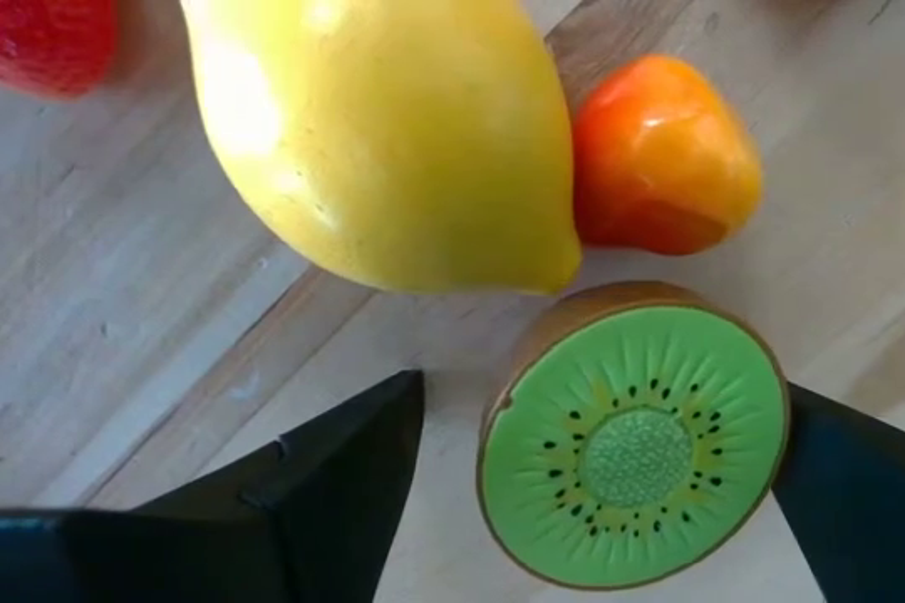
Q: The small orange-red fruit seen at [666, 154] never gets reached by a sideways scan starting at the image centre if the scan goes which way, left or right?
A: left
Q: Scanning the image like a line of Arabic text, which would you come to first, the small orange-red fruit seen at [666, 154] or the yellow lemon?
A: the small orange-red fruit
